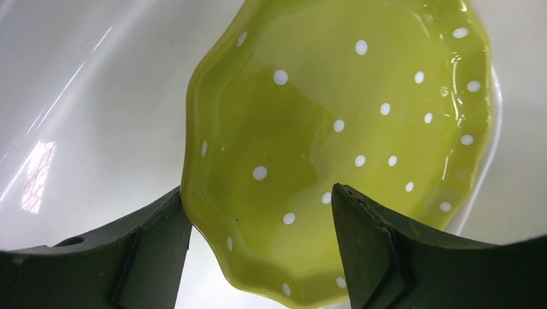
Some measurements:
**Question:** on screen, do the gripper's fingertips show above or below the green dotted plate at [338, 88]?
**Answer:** Below

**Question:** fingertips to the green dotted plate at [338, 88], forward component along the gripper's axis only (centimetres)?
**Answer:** 4.7cm

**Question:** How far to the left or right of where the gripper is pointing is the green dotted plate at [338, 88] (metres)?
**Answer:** Right: 0.040m

